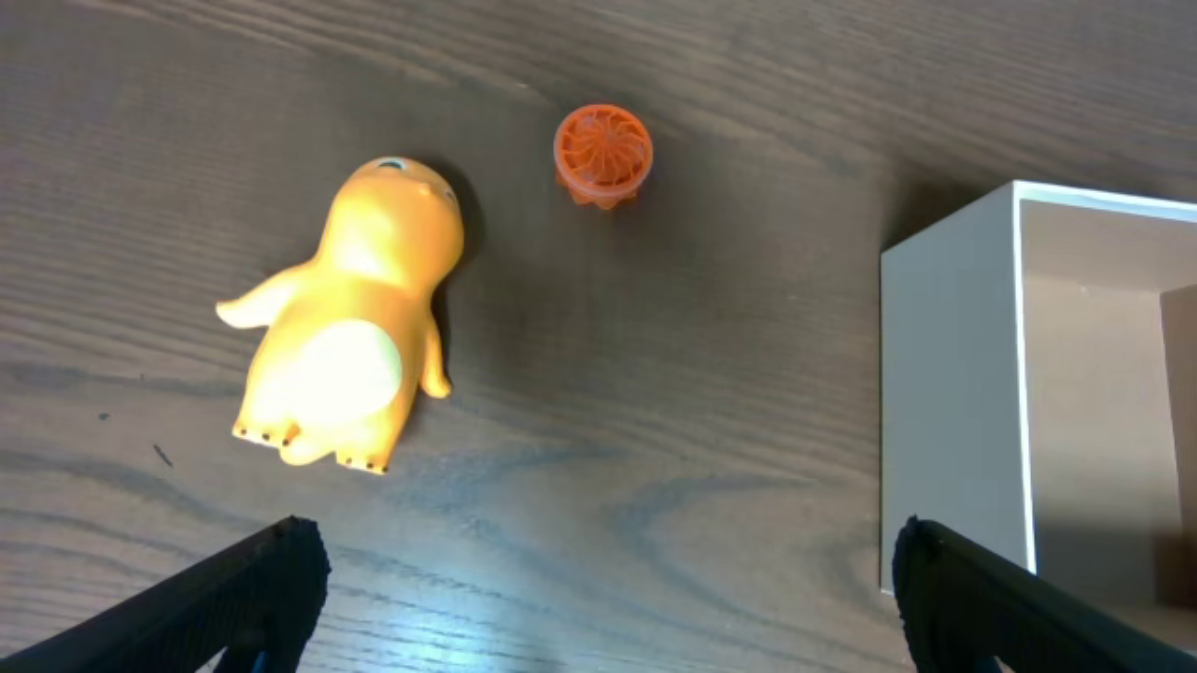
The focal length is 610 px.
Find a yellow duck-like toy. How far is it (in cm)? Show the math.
Pixel: (346, 356)
Endpoints: (324, 454), (349, 179)
Apparent size = sqrt((349 - 324)^2 + (454 - 179)^2) = 276 px
Physical size: about 11.6 cm
Depth = focal length * physical size / apparent size = 610 * 11.6 / 276 = 25.6 cm
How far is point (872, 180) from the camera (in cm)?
35.8
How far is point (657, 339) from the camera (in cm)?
32.4
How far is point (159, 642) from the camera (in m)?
0.065
